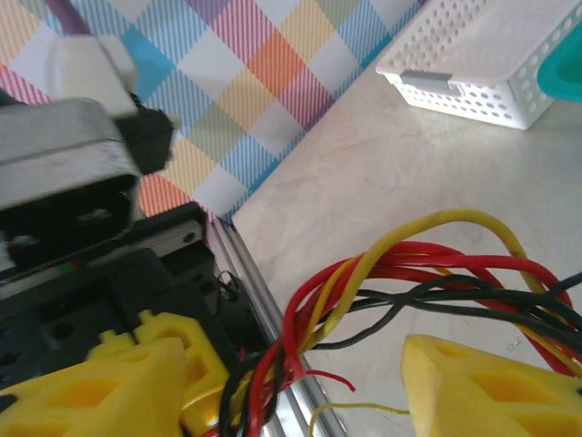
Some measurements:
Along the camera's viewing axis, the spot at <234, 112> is 68.7 cm out.
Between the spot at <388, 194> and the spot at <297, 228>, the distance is 15.4 cm.
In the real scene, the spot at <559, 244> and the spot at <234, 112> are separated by 55.8 cm, point to point.
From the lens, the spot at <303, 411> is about 37.6 cm away.
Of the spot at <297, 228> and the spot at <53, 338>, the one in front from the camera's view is the spot at <53, 338>.
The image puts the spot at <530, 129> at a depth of 37.6 cm.
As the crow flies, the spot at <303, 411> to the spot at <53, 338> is 32.6 cm.
